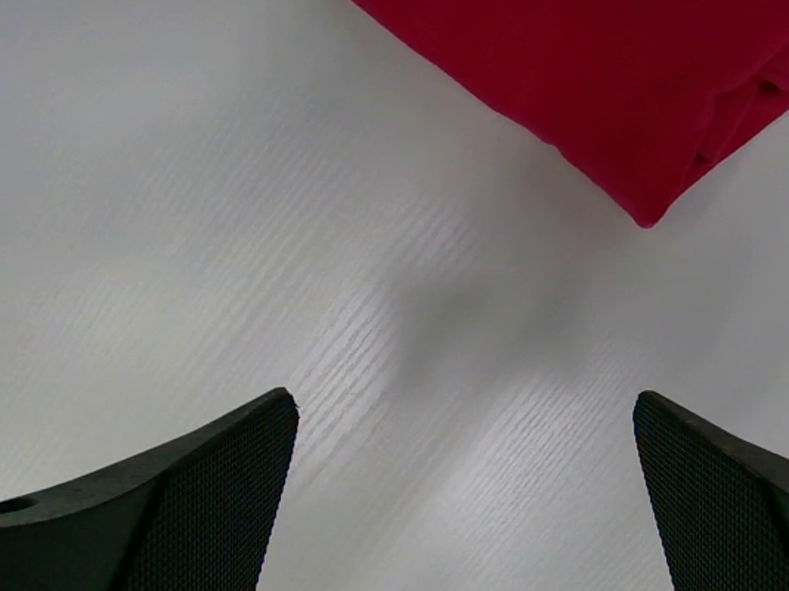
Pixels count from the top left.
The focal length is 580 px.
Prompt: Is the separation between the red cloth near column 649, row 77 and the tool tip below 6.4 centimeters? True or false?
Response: False.

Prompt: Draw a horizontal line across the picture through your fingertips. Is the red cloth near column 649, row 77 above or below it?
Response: Above.

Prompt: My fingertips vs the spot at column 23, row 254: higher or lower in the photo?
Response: Lower.

